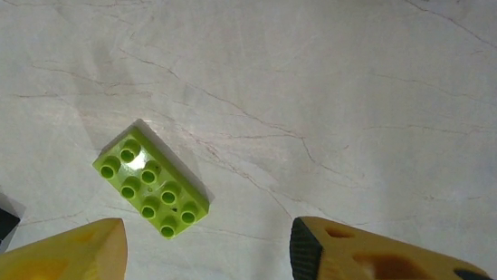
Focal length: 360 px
Would tapping the green lego at 138,169 from the left move it closer to the middle of the image?
yes
Which half of the photo should I crop off to keep the green lego at 138,169, right or left?
right
